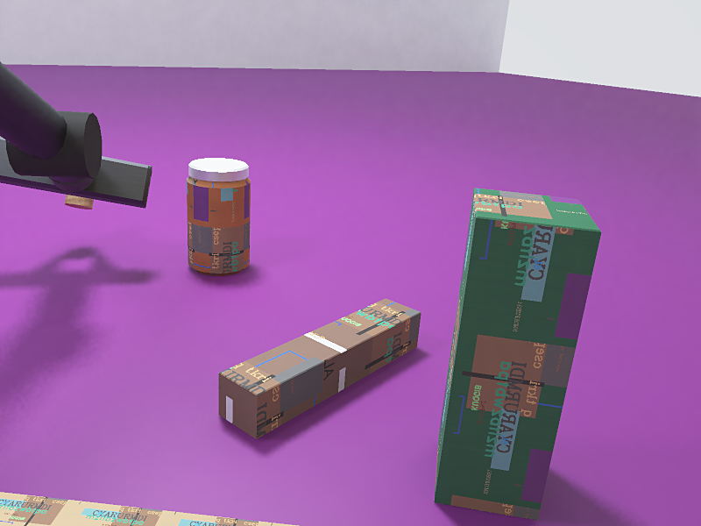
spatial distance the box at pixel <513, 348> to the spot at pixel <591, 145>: 1.746 m.
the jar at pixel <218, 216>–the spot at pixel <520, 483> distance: 0.459 m.
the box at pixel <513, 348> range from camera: 0.371 m.
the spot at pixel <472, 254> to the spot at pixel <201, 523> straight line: 0.209 m.
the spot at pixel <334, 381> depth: 0.526 m.
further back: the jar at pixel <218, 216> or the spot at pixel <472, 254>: The jar at pixel <218, 216>.
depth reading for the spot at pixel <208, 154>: 1.413 m.
